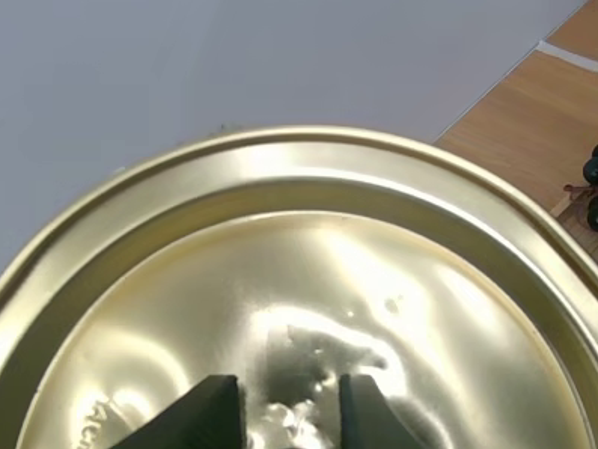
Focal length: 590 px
depth offset pixel (219,64) relative to pixel (104,395) ... 9.8 inches
depth offset pixel (469,91) relative to pixel (567,398) ... 16.5 inches
depth offset pixel (472,41) relative to pixel (196,54) ... 5.5 inches
estimated depth of the lid at (356,297) ... 5.5 inches
pixel (457,250) depth value ... 5.4 inches
d(pixel (567,398), the lid at (356,297)) ... 2.1 inches
point-to-point distance pixel (196,54)–pixel (457,250) ... 11.1 inches
